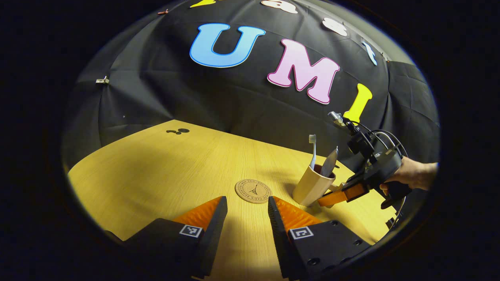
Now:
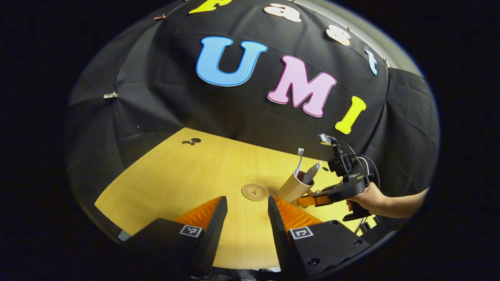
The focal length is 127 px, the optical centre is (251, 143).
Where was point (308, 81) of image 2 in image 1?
[311, 64]
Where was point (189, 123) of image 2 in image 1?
[179, 114]
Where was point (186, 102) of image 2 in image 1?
[176, 88]
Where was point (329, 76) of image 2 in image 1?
[332, 61]
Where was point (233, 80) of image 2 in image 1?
[229, 61]
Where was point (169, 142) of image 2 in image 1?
[153, 130]
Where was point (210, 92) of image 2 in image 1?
[203, 77]
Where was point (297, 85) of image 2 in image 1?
[299, 68]
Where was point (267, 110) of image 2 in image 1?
[268, 95]
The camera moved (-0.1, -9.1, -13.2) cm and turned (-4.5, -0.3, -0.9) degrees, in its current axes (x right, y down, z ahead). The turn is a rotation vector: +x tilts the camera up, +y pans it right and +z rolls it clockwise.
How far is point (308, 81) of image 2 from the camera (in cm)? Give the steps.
Same point in image 1: (311, 64)
Lens distortion: too large to triangulate
Depth by eye: about 56.1 cm
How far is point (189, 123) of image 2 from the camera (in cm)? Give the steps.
Same point in image 1: (179, 114)
Lens distortion: too large to triangulate
Depth by eye: about 68.4 cm
